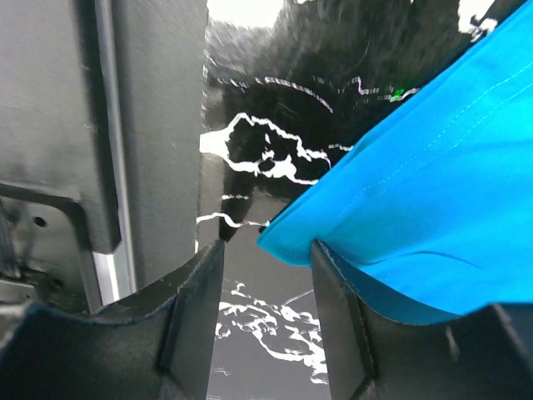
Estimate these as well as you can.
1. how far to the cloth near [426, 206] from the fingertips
2.8 in
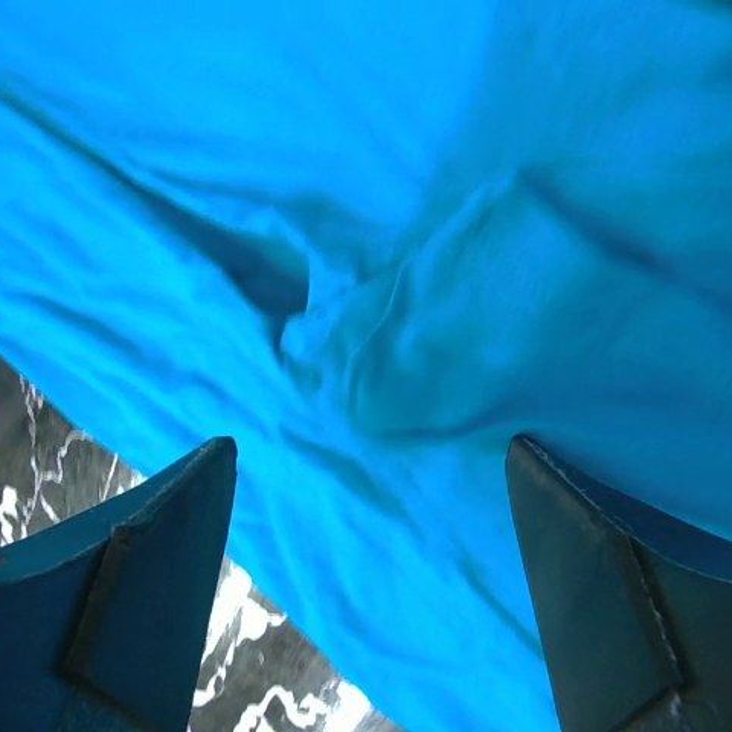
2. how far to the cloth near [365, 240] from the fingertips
2.3 in
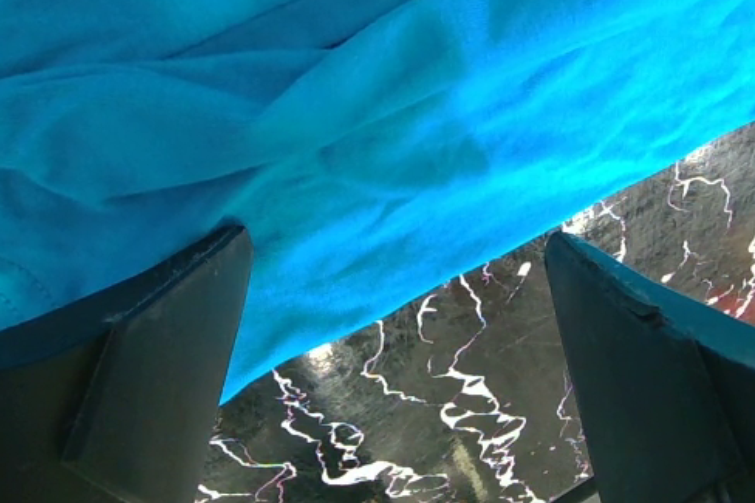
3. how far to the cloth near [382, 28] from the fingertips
2.2 in
